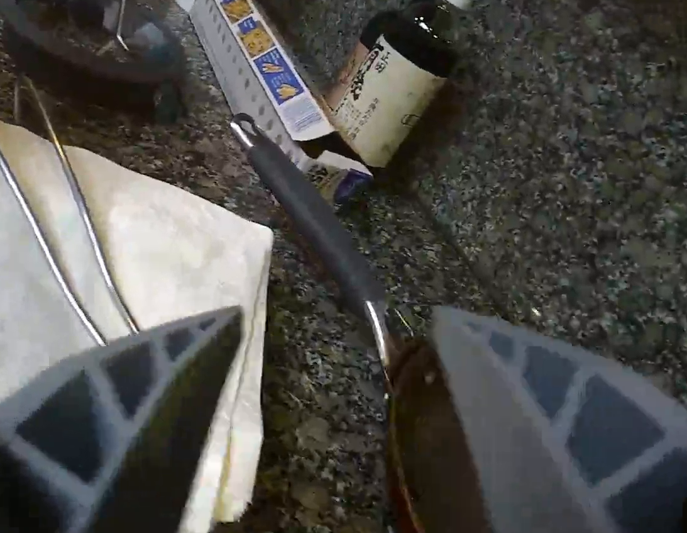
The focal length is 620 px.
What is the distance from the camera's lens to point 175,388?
96 millimetres

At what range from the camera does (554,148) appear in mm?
498

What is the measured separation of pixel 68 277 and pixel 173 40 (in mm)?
320

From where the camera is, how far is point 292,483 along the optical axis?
0.31 m

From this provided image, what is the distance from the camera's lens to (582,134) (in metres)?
0.48

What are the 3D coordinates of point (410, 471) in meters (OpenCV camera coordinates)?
(0.034, 0.107, 0.330)

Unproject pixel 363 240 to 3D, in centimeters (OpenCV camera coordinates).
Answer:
(1.6, -1.9, 50.2)

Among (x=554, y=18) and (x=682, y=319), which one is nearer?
(x=682, y=319)

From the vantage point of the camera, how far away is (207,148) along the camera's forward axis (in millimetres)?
473

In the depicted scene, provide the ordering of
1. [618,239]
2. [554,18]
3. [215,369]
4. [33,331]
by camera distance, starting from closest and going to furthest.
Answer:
[215,369]
[33,331]
[618,239]
[554,18]

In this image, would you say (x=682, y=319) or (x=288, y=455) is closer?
(x=288, y=455)

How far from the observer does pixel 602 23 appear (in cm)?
46.2

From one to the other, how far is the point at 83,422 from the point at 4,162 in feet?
0.79

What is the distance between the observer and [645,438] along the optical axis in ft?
0.27

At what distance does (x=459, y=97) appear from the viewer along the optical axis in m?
0.57

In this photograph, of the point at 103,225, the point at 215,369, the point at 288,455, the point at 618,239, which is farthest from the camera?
the point at 618,239

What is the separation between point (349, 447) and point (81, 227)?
17.9 centimetres

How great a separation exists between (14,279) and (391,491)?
195 millimetres

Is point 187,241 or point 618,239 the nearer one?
point 187,241

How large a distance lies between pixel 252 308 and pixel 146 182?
0.09 metres

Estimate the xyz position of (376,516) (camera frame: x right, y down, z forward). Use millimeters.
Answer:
(16, 126, 318)

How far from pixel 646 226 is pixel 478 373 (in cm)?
39.4

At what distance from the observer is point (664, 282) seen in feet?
1.42
